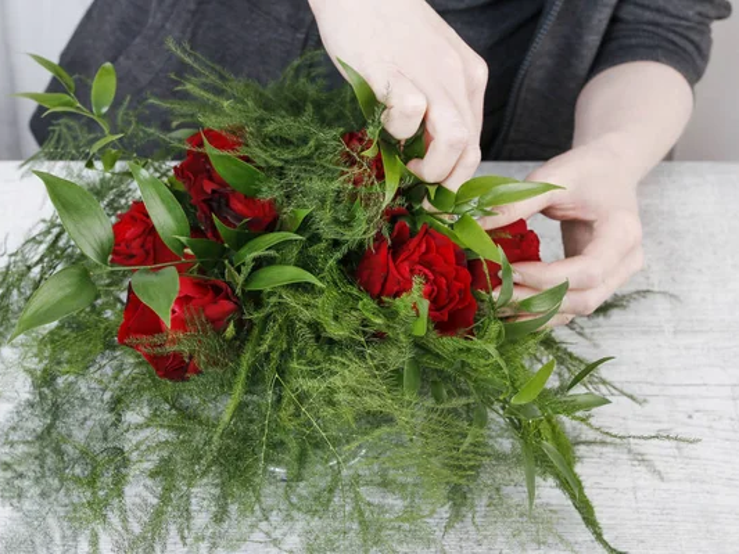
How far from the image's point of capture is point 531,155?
0.86 metres

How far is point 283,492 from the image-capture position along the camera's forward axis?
1.45 ft

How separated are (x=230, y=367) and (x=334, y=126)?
17cm

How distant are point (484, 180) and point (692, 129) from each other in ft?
3.91

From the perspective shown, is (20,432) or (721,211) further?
(721,211)

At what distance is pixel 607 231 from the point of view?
0.54 m

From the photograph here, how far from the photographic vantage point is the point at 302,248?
39cm

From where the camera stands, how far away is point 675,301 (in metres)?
0.63

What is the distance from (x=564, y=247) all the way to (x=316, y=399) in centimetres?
32

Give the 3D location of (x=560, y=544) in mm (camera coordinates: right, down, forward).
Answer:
(138, 193, 506)

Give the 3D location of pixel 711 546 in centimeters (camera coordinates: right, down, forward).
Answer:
(25, 20, 52)

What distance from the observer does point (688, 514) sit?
53cm

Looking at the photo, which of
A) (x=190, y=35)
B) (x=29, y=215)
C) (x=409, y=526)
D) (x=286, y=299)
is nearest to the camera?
(x=286, y=299)

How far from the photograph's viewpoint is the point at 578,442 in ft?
1.60

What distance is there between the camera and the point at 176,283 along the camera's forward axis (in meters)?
0.33

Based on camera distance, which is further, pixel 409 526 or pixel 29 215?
pixel 29 215

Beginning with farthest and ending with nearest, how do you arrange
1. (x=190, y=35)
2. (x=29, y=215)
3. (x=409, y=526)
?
(x=190, y=35)
(x=29, y=215)
(x=409, y=526)

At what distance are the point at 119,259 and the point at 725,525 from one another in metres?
0.47

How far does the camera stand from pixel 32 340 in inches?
17.7

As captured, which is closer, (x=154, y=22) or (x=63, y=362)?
(x=63, y=362)

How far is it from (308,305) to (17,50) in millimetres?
998

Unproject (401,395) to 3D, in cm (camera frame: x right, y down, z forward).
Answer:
(2, 7, 39)

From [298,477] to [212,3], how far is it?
0.56 m
